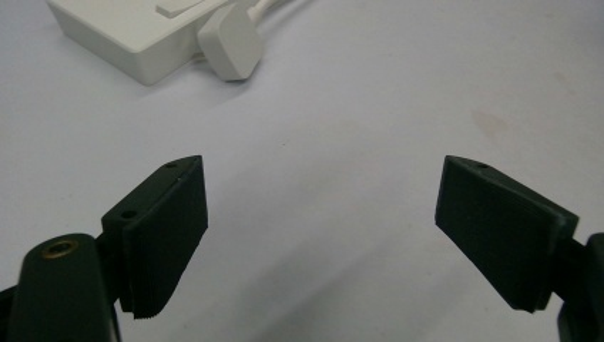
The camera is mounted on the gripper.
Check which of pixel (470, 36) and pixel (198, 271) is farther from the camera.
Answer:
pixel (470, 36)
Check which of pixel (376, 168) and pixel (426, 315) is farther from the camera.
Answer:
pixel (376, 168)
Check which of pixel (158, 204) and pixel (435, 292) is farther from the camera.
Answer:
pixel (435, 292)
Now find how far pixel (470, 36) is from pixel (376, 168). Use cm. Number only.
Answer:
15.6
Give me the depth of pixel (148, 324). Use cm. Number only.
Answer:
11.9
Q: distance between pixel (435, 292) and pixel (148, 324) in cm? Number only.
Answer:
11.7
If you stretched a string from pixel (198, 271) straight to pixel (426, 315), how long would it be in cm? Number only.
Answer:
9.7
